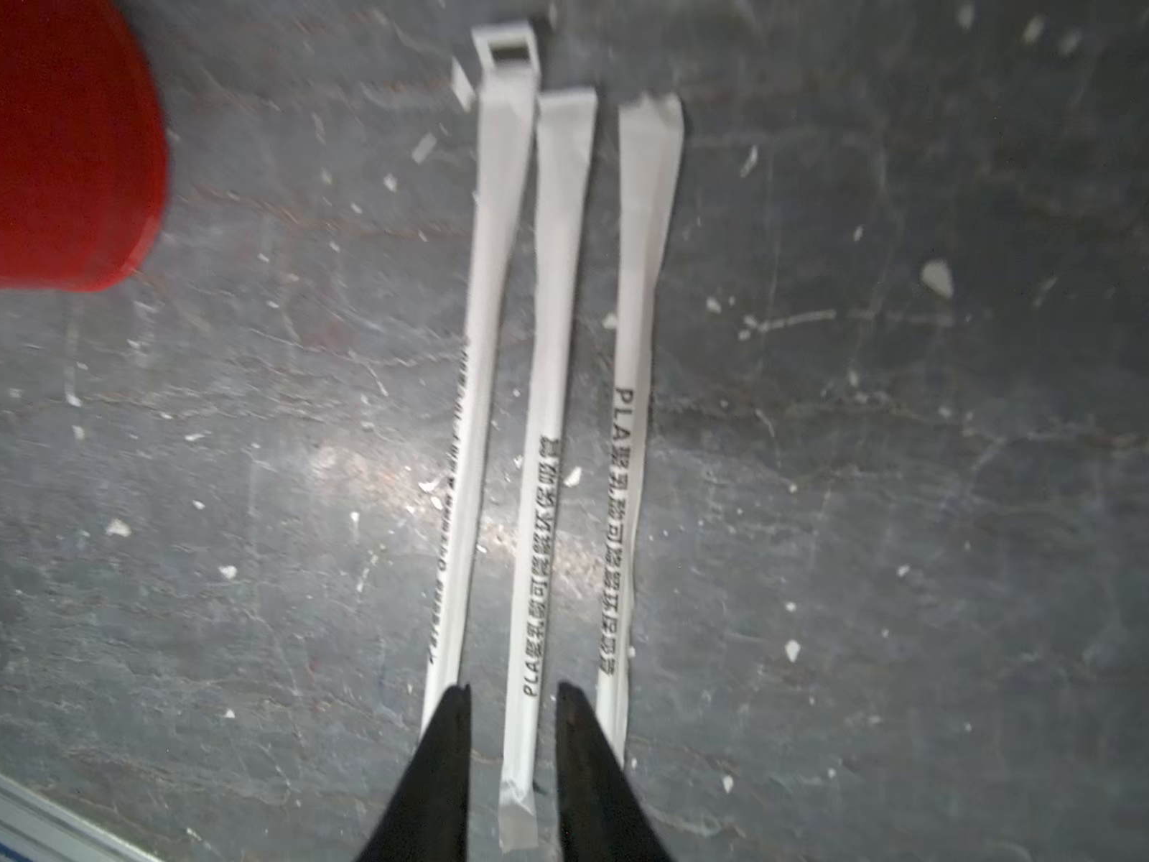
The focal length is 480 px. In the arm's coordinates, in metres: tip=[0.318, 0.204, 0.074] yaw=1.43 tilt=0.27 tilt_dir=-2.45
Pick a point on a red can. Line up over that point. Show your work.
Red can: pixel (10, 136)
Spot straight below the gripper: (562, 542)
Offset right in the picture ≈ -0.132 m
Offset up in the picture ≈ 0.106 m
Picture right, in the arm's axes = (cos(yaw), sin(yaw)) = (cos(1.43), sin(1.43)) = (0.140, 0.990)
Picture up, in the arm's axes = (-sin(yaw), cos(yaw)) = (-0.990, 0.140)
Move = offset right × picture right + offset up × picture up = -0.132 × (0.140, 0.990) + 0.106 × (-0.990, 0.140) = (-0.123, -0.116) m
Goal = tip + move = (0.318, 0.204) + (-0.123, -0.116) = (0.195, 0.088) m
Length of the move = √((-0.123)² + (-0.116)²) = 0.169 m
Lined up to begin with (within 0.02 m)? 0.169 ≥ 0.02, so no
